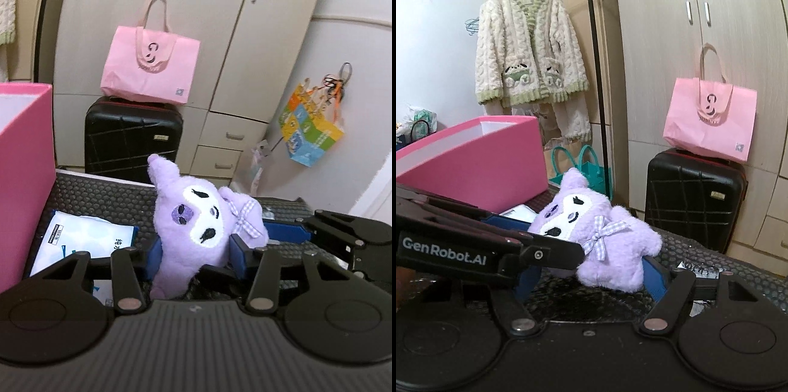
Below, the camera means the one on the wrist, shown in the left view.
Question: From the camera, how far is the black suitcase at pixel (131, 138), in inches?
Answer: roughly 29.1 inches

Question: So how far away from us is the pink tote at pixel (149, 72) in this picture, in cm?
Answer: roughly 67.8 centimetres

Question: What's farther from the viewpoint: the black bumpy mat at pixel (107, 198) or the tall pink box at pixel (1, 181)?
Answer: the black bumpy mat

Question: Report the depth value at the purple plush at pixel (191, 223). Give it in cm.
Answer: roughly 15.4 centimetres

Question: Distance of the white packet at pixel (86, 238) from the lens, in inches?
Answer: roughly 6.8 inches

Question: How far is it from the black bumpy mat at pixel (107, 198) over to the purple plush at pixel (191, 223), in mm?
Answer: roughly 121 millimetres

